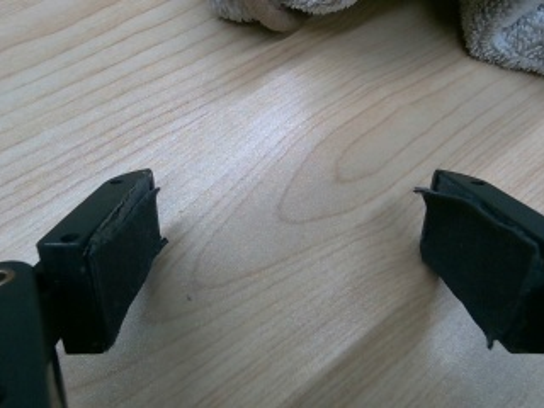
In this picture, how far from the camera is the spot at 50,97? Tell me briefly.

Somewhere near 123 mm.

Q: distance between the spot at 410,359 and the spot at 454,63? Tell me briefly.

approx 103 mm

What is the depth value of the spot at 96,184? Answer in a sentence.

It's 110 mm away.

